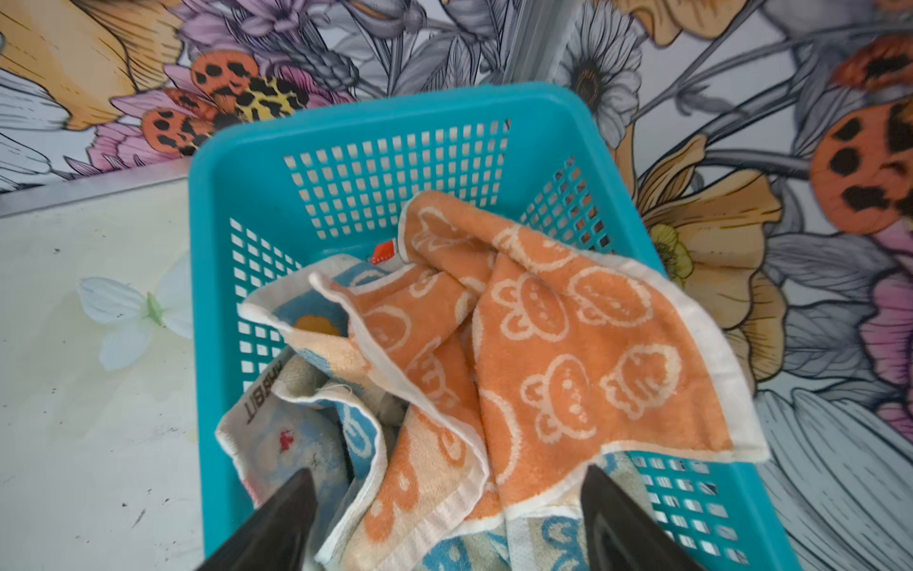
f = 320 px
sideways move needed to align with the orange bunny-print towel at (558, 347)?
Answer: right 7.4 centimetres
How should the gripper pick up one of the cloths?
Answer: Pinch a raised fold and lift
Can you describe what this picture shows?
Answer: A teal basket with small holes in its sides holds a pile of crumpled cloths, including an orange one with pale animal-shaped outlines, on a surface near colourful flower and ladybird patterns.
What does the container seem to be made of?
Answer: Plastic
